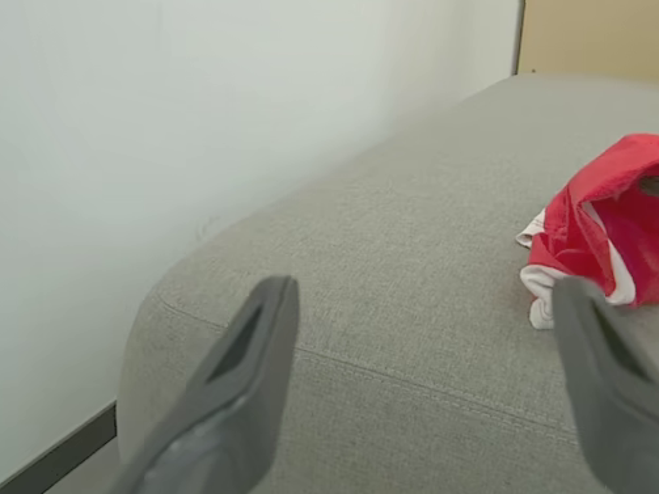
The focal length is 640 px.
[request] Please report the distance between the lens and the spot at (616,343). Reply in plain English.
[reply] It's about 8.8 cm away.
[request] Compute the depth of the spot at (372,281) in camera coordinates. Reply in plain English.
[reply] Somewhere near 48.0 cm.
[request] Which one is more distant from the lens: the spot at (577,49) or the spot at (126,273)? Reply in plain English.
[reply] The spot at (577,49), it's more distant.
[request] Is the spot at (248,211) less than 57 cm from the camera?
[reply] No.
